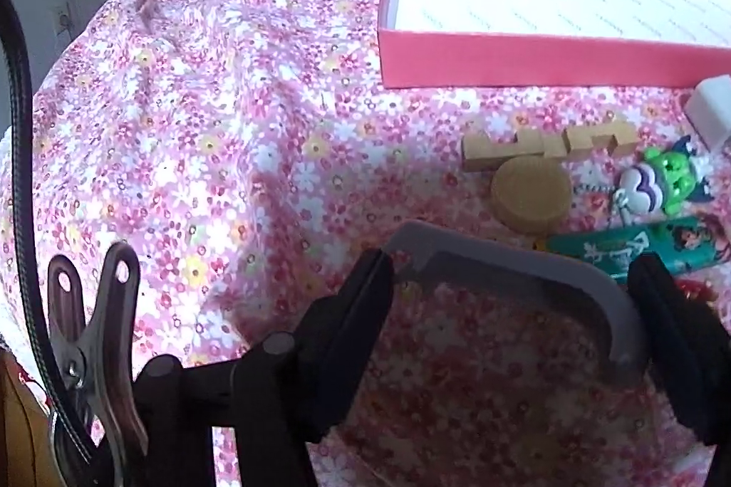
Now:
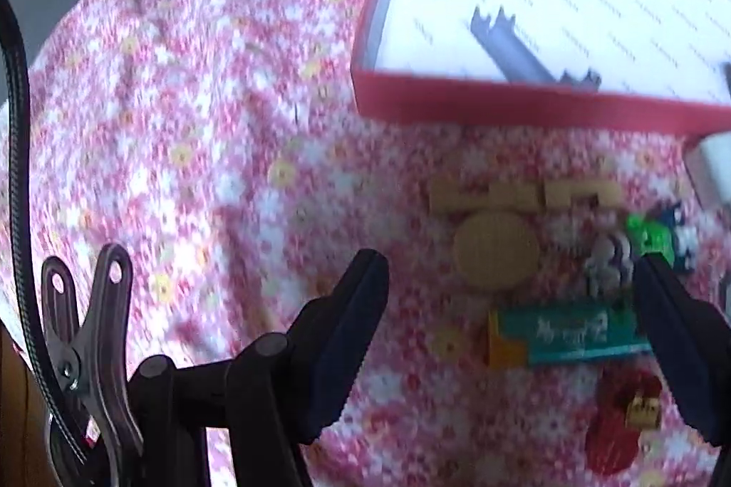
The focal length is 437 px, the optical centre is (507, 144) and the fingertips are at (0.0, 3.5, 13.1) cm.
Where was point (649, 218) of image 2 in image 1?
[665, 151]
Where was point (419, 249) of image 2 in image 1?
[458, 202]
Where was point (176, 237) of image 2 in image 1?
[208, 218]
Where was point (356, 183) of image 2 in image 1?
[388, 153]
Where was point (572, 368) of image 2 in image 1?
[623, 292]
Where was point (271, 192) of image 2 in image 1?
[307, 165]
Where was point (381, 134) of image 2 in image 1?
[406, 110]
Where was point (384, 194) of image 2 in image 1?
[417, 159]
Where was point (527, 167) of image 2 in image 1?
[546, 124]
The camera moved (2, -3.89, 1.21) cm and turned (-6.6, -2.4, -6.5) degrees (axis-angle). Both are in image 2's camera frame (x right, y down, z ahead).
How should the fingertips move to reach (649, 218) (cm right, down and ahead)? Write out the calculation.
Same point in image 1: (665, 151)
Lens distortion: small
Without the rotation = (665, 151) rotated by (6.6, 2.4, 6.5) degrees = (687, 120)
Parallax in y = 120 - 218 = -98 px
Pixels from centre = 120 - 144 = -24 px
Depth = (focal length * move down - pixels from centre * move ahead) / parallax = (437 * (-3.89) - (-24) * 1.21) / (-98) = (-1699.93 - (-29.04)) / (-98) = -1670.89 / (-98) = 17.0 cm
Right of the camera ≈ 5.8 cm
Down from the camera ≈ 3.0 cm
From the fingertips = (right, down, depth) - fingertips = (5.8, 3.0, 17.0) - (0.0, 3.5, 13.1) = (5.8, -0.5, 3.9) cm
Between the fingers? no
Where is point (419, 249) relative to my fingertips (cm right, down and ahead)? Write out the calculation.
Same point in image 1: (458, 202)
Lens distortion: small
Without the rotation = (458, 202) rotated by (6.6, 2.4, 6.5) degrees = (473, 146)
Parallax in y = 146 - 249 = -103 px
Pixels from centre = 146 - 144 = 2 px
Depth = (focal length * move down - pixels from centre * move ahead) / parallax = (437 * (-3.89) - 2 * 1.21) / (-103) = (-1699.93 - 2.42) / (-103) = -1702.35 / (-103) = 16.5 cm
Right of the camera ≈ -3.4 cm
Down from the camera ≈ 4.1 cm
From the fingertips = (right, down, depth) - fingertips = (-3.4, 4.1, 16.5) - (0.0, 3.5, 13.1) = (-3.4, 0.6, 3.4) cm
Between the fingers? no
